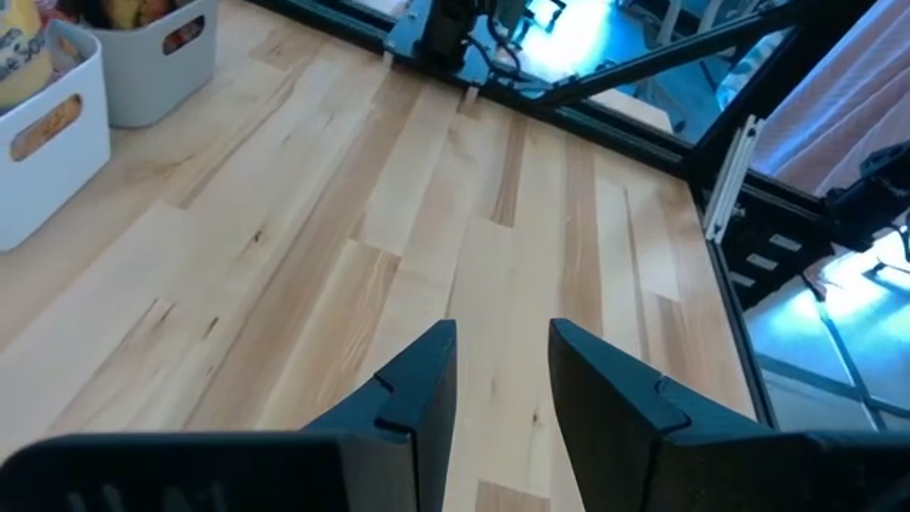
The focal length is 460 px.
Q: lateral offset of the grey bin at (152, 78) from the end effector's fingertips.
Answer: Left: 23.8 centimeters.
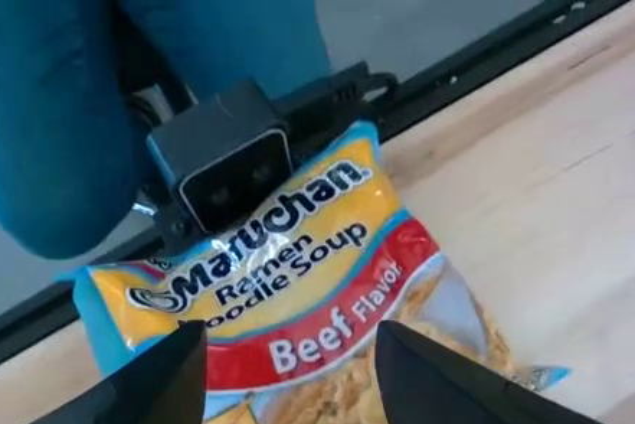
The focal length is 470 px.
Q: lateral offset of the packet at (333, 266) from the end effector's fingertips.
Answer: Right: 1.5 centimeters.
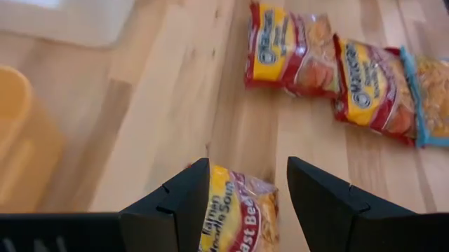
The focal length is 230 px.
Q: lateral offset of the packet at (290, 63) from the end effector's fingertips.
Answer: Right: 6.6 centimeters.
